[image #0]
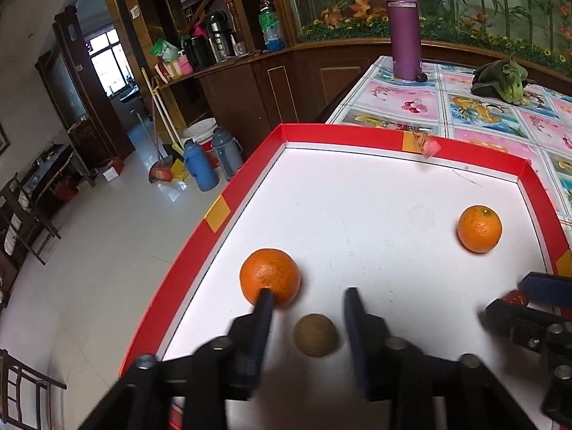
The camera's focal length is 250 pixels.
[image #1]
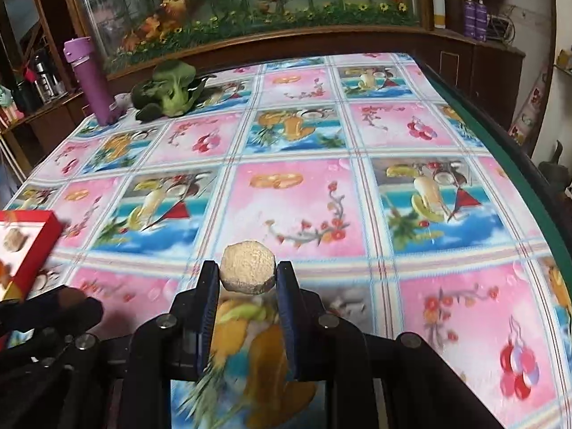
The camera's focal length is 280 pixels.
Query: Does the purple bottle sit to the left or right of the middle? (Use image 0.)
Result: right
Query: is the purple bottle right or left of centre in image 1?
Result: left
